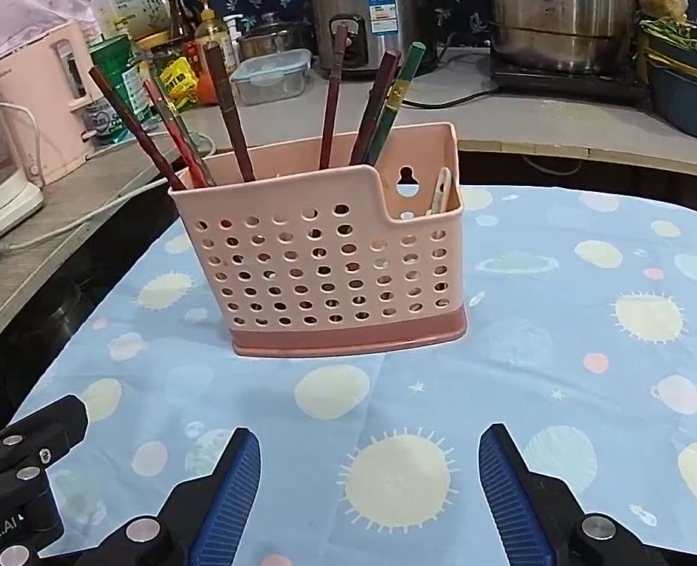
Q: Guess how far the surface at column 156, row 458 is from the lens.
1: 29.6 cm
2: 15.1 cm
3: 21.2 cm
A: 1: 29.6 cm
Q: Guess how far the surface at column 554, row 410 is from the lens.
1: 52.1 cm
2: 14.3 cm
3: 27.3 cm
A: 3: 27.3 cm
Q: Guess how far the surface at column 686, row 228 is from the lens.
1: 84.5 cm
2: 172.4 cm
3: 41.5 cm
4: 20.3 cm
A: 3: 41.5 cm
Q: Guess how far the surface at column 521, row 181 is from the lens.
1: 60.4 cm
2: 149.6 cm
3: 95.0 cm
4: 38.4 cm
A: 1: 60.4 cm
